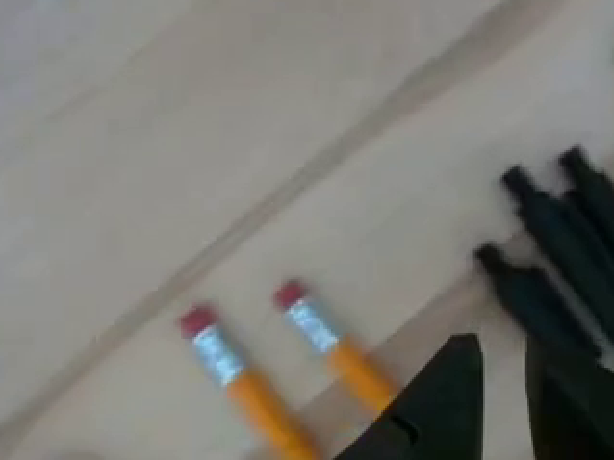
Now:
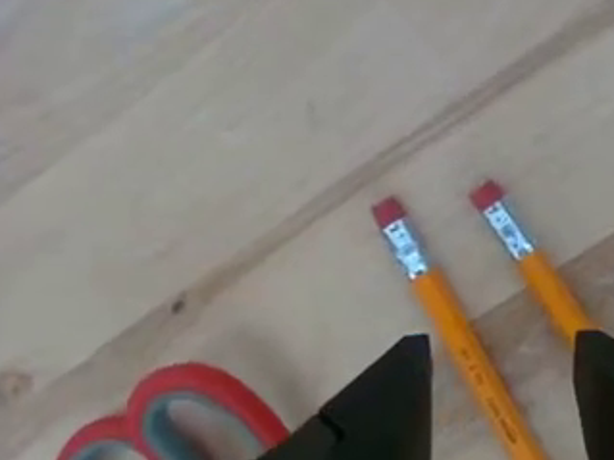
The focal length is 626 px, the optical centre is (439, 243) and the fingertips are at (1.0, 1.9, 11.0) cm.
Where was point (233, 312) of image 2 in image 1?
[52, 437]
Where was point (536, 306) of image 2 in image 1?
[350, 394]
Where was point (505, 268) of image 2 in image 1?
[316, 362]
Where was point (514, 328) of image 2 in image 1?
[334, 415]
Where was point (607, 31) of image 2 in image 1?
[388, 129]
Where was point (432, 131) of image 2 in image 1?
[231, 240]
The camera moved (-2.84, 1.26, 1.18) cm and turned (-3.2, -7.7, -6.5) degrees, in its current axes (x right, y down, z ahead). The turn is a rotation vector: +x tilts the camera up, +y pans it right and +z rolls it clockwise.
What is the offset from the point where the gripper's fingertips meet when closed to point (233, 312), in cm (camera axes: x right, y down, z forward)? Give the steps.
In image 1: (52, 437)
Lens distortion: small
With the camera's turn undone = (52, 437) rotated by (3.2, 7.7, 6.5) degrees = (148, 351)
Shift in x = 148 - 233 = -85 px
Pixels from centre = 148 - 439 = -291 px
Depth = (focal length * move right - pixels from centre * move ahead) / shift = (626 * (-2.84) - (-291) * 1.18) / (-85) = (-1777.84 - (-343.38)) / (-85) = -1434.46 / (-85) = 16.9 cm
Right of the camera = (x - centre x) * depth / focal length = (233 - 439) * 16.9 / 626 = -5.6 cm
Down from the camera = (y - centre y) * depth / focal length = (312 - 243) * 16.9 / 626 = 1.9 cm
Offset = (right, down, depth) - fingertips = (-5.6, 1.9, 16.9) - (1.0, 1.9, 11.0) = (-6.6, 0.0, 5.9) cm
Between the fingers? no
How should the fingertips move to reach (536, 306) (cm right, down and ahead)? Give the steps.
In image 1: (350, 394)
Lens distortion: small
With the camera's turn undone = (350, 394) rotated by (3.2, 7.7, 6.5) degrees = (421, 350)
Shift in x = 421 - 536 = -115 px
Pixels from centre = 421 - 439 = -18 px
Depth = (focal length * move right - pixels from centre * move ahead) / shift = (626 * (-2.84) - (-18) * 1.18) / (-115) = (-1777.84 - (-21.24)) / (-115) = -1756.6 / (-115) = 15.3 cm
Right of the camera = (x - centre x) * depth / focal length = (536 - 439) * 15.3 / 626 = 2.4 cm
Down from the camera = (y - centre y) * depth / focal length = (306 - 243) * 15.3 / 626 = 1.5 cm
Offset = (right, down, depth) - fingertips = (2.4, 1.5, 15.3) - (1.0, 1.9, 11.0) = (1.4, -0.4, 4.3) cm
Between the fingers? no
